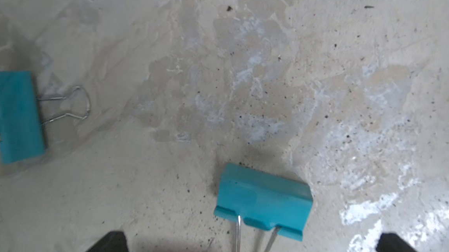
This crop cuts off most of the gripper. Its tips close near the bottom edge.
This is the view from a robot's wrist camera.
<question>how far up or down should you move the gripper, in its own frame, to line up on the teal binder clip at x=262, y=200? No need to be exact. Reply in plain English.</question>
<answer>It's 0.02 meters down.</answer>
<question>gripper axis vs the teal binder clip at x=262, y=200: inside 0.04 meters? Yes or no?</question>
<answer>yes</answer>
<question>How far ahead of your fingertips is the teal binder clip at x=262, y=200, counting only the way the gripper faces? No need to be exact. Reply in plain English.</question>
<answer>About 0.04 meters.</answer>
